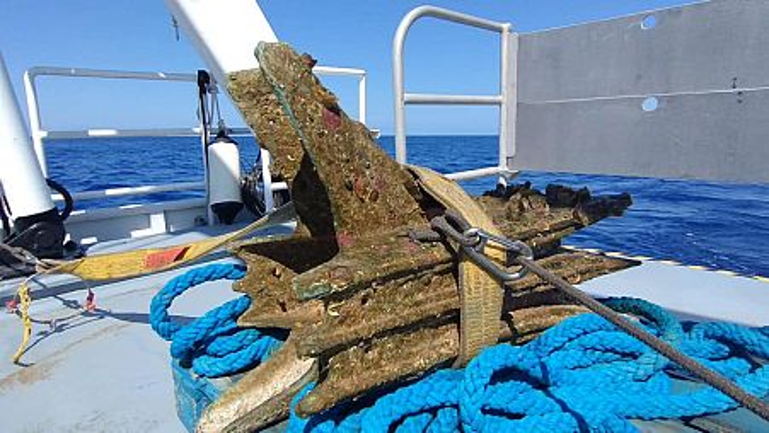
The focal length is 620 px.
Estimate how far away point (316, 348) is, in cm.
101.7
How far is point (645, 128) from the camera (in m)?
2.207
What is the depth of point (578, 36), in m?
2.328
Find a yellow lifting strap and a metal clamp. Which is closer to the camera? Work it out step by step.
Yellow lifting strap: pixel (140, 261), depth ≈ 187.4 cm
Metal clamp: pixel (479, 244), depth ≈ 108.9 cm
Compare the depths: 108.9 < 187.4
Closer: metal clamp
